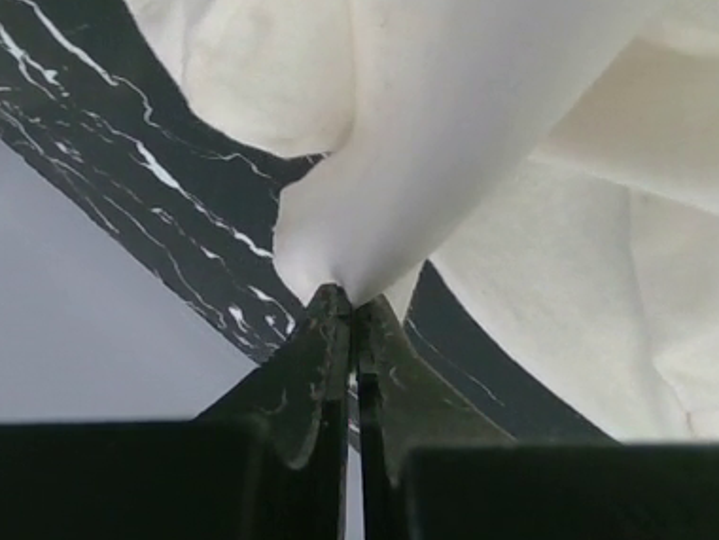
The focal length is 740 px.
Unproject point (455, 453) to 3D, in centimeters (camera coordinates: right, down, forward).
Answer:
(0.4, 0.8, 3.4)

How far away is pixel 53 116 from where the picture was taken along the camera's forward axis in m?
0.379

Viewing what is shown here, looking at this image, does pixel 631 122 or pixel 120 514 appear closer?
pixel 120 514

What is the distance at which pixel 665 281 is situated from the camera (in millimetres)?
174

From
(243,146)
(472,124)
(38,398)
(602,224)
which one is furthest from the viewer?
(38,398)

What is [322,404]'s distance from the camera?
3.43 inches

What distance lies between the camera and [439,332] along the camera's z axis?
0.302 m

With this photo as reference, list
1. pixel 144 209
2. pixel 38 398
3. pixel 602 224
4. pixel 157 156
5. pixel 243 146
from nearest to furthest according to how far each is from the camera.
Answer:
pixel 602 224 → pixel 243 146 → pixel 157 156 → pixel 144 209 → pixel 38 398

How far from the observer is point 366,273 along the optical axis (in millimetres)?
148

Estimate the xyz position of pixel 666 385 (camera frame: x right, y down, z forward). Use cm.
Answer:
(8.4, 3.1, 20.3)

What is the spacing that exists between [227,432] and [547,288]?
0.598 feet

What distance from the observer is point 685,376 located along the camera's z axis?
0.607 ft

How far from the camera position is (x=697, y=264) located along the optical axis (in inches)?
6.59

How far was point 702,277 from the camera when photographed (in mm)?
168

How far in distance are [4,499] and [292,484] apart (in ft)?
0.055

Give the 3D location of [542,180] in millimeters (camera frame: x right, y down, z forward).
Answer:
(48, -24, 194)

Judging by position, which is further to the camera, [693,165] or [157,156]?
[157,156]

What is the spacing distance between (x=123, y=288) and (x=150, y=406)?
77 mm

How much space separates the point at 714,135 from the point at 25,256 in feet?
1.472

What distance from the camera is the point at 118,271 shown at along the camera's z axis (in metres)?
0.471

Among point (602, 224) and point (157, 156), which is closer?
point (602, 224)

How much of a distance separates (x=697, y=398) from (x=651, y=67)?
93 millimetres

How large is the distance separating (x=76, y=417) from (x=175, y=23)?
316 millimetres
